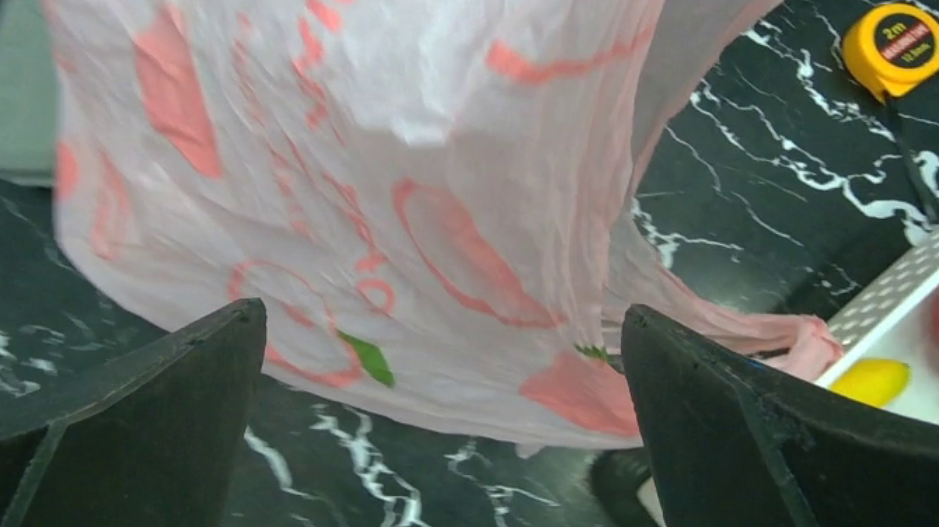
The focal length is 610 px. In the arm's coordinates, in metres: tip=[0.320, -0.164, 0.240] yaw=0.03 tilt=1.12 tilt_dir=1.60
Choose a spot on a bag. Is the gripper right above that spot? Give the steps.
Bag: pixel (376, 65)
Spot straight below the gripper: (441, 362)
Gap right in the picture ≈ -0.015 m
Gap up in the picture ≈ 0.054 m
Picture right, in the arm's axes = (cos(yaw), sin(yaw)) = (cos(0.03), sin(0.03)) = (1.000, 0.030)
Picture up, in the arm's axes = (-sin(yaw), cos(yaw)) = (-0.030, 1.000)
Move = gap right × picture right + gap up × picture up = -0.015 × (1.000, 0.030) + 0.054 × (-0.030, 1.000) = (-0.017, 0.054) m
Goal = tip + move = (0.320, -0.164) + (-0.017, 0.054) = (0.303, -0.110) m
Distance to move = √((-0.017)² + 0.054²) = 0.057 m
Lined up (within 0.02 m)? 0.057 ≥ 0.02, so no
